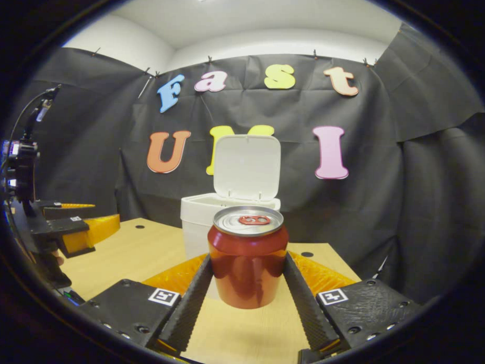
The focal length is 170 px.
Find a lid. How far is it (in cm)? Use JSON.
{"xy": [246, 177], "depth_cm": 47.7}
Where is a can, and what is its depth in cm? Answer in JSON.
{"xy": [249, 237], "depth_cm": 10.0}
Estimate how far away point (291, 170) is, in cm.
77.8
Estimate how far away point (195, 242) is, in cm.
30.7
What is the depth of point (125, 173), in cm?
92.3
